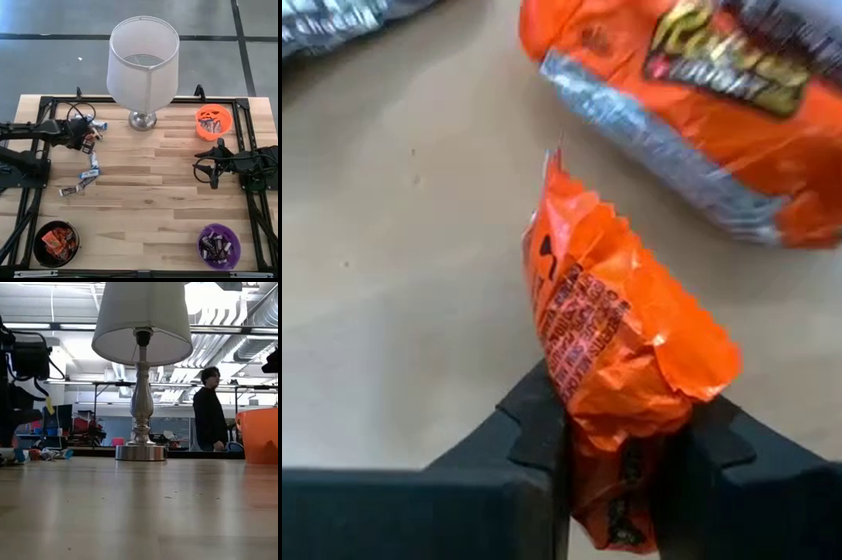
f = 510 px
Q1. Given the orange-wrapped candy at (612,319) and the spot at (794,252), return the one closer to the camera. Format: JSON
A1. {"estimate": "orange-wrapped candy at (612,319)"}

Q2. Compute the depth of the spot at (528,407) in camera coordinates. I need it in centimeters. Format: JSON
A2. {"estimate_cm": 7.5}

Q3. So how far is the orange-wrapped candy at (612,319) from the spot at (528,407) (centimeters)? Format: JSON
A3. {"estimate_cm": 1.8}

Q4. By how much does the camera's distance to the spot at (326,210) exceed its distance to the spot at (808,34) (centimeters)? Format: JSON
A4. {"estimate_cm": 2.2}

Q5. How far is the spot at (808,34) located from the spot at (794,252) (centimeters)? Format: JSON
A5. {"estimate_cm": 4.5}

